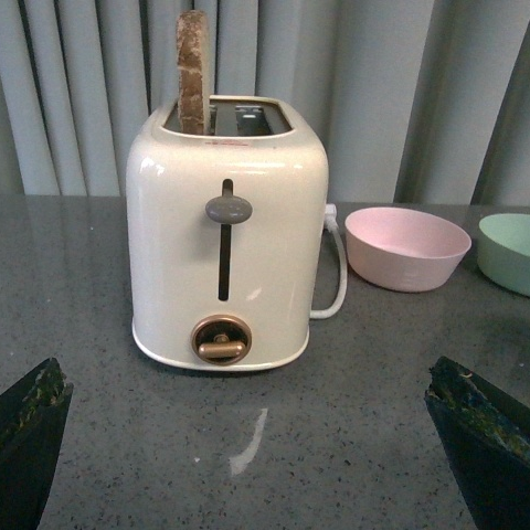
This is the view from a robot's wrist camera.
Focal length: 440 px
> What lateral offset separates the green bowl @ x=526, y=275 from the gripper's fingertips? Roughly is fine. Tell me briefly.
Roughly 29 cm to the right for the green bowl @ x=526, y=275.
> Distance between end-effector fingertips and the toaster? Roughly is fine. Tell me briefly.
Estimated at 13 cm.
> how much do we shift the wrist sideways to center the fingers on the pink bowl @ x=385, y=253
Roughly is fine. Tell me briefly.
For the pink bowl @ x=385, y=253: 16 cm to the right.
